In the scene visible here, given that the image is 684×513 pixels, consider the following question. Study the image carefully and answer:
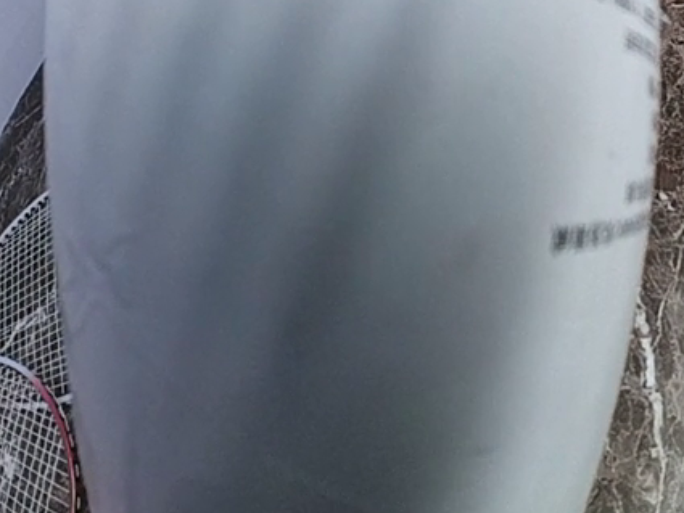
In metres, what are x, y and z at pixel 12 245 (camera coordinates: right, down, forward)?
(-0.294, -0.006, 0.433)

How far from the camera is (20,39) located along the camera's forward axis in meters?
0.55

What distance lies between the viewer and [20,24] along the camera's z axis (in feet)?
1.79

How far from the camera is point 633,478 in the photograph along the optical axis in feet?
0.72

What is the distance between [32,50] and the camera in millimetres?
570

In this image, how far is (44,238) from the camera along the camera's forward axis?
1.376ft

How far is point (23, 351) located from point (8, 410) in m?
0.05

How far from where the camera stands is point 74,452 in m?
0.32

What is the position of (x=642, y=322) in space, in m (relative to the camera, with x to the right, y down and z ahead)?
(0.148, 0.034, 0.244)

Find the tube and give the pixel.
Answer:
(338,229)

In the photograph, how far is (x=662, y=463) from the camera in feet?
0.71

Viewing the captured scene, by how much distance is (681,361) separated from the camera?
0.23 meters
